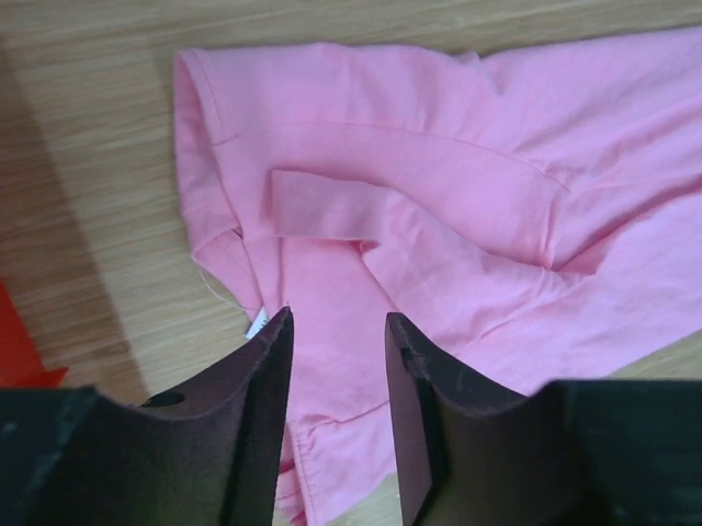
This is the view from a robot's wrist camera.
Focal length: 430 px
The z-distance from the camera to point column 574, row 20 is 25.0cm.
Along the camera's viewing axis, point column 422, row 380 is 8.6cm out.
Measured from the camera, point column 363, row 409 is 28.2cm away.
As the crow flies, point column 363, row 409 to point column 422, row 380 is 20.9cm.
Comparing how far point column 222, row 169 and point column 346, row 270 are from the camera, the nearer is point column 222, row 169.
